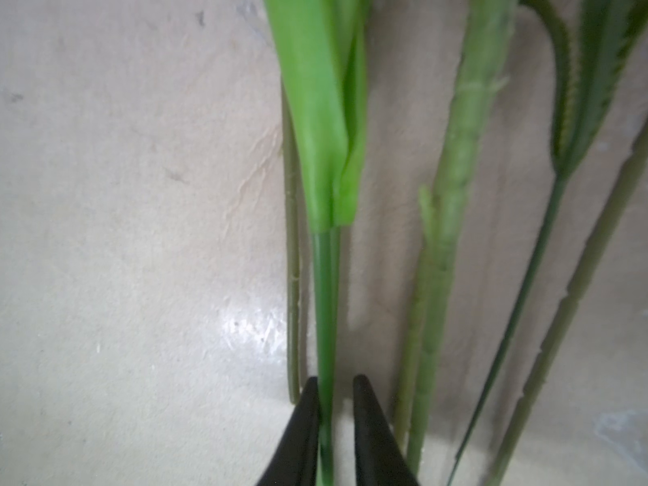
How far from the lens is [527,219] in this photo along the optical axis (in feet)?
0.273

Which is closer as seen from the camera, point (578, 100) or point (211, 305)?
point (578, 100)

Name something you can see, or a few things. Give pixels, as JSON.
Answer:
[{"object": "green tulip stem", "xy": [325, 303]}]

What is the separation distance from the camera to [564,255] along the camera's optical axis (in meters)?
0.083

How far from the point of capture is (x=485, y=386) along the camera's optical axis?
0.306 ft

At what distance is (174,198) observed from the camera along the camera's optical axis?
0.106 metres

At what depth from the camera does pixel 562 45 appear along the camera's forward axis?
0.241 feet

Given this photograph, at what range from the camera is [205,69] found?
96 mm

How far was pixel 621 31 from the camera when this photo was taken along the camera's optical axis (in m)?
0.069

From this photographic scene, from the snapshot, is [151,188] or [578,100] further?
[151,188]

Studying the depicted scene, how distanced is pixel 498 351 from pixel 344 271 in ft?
0.192

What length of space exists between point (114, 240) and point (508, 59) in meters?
0.151

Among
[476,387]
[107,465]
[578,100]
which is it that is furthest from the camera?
[107,465]

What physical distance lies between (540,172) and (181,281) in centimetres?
13.1

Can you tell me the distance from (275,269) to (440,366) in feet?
0.224

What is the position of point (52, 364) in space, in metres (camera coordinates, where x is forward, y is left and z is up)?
(0.131, 0.123, -0.052)

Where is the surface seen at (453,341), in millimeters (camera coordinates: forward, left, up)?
(94, -46, -32)

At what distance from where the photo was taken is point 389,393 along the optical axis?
0.102 metres
